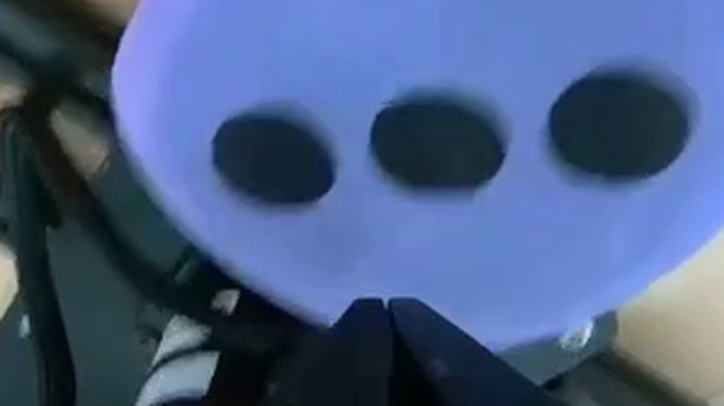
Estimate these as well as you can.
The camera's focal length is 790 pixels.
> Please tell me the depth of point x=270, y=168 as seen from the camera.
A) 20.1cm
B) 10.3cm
B
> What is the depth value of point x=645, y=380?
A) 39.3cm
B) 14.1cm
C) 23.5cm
C
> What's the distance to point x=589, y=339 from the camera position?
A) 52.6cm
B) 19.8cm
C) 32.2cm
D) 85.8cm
B
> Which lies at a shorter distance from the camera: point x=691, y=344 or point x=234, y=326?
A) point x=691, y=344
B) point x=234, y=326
B
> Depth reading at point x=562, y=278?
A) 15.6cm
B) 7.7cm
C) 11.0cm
C
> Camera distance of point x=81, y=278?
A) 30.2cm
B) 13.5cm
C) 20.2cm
C
